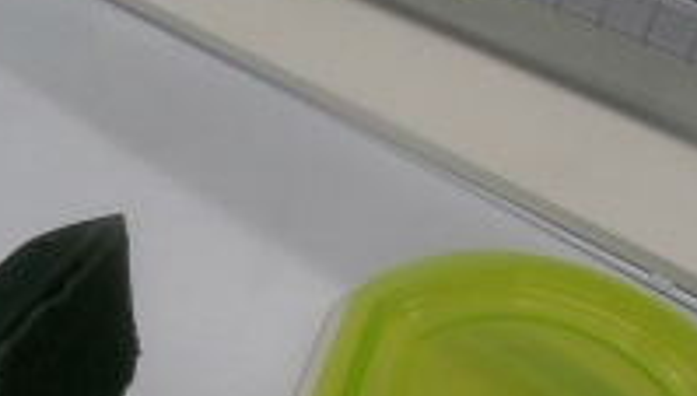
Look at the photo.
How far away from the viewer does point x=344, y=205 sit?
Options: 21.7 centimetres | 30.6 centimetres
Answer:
30.6 centimetres
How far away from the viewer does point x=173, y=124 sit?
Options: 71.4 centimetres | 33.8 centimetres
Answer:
33.8 centimetres
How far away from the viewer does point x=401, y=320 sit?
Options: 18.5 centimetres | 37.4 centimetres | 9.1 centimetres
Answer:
18.5 centimetres
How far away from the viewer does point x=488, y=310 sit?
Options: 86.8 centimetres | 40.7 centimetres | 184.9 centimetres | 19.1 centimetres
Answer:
19.1 centimetres
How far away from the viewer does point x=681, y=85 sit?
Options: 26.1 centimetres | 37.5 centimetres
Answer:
37.5 centimetres
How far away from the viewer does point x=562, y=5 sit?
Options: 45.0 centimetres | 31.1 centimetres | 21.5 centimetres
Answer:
45.0 centimetres
